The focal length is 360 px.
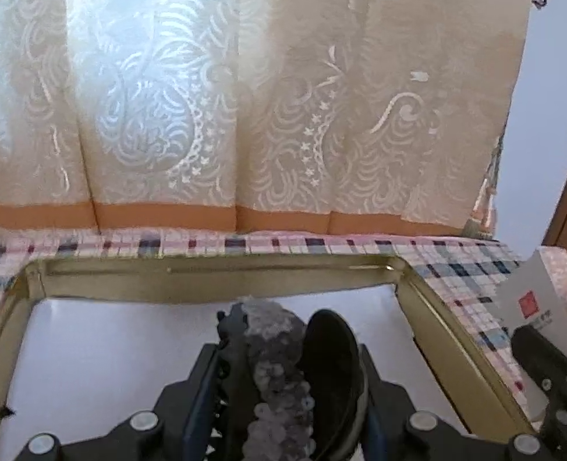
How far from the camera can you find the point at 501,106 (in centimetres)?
34.7

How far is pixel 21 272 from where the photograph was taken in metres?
0.187

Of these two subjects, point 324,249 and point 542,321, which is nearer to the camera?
point 542,321

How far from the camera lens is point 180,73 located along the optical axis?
267 mm

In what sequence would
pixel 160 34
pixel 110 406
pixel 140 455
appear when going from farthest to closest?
pixel 160 34 → pixel 110 406 → pixel 140 455

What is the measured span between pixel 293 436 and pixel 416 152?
340 millimetres

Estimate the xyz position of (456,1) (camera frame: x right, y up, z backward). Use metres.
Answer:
(0.167, 0.230, -0.267)

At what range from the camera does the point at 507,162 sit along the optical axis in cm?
47.1

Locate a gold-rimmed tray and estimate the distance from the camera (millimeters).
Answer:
(446, 332), 216 millimeters

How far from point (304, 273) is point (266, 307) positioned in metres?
0.156

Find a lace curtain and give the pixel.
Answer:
(178, 70)

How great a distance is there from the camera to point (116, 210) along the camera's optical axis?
331mm

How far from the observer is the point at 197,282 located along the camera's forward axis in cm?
24.7

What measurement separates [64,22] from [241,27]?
15.4cm

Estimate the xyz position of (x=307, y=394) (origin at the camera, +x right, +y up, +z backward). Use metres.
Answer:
(0.007, -0.046, -0.091)

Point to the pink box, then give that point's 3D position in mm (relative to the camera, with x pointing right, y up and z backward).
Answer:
(550,315), at (122, -35, -125)

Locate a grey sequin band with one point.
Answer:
[280,390]

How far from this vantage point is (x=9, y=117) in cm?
24.3

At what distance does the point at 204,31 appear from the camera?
0.823 ft

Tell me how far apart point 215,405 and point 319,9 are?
12.05 inches

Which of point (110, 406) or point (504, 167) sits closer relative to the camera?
point (110, 406)
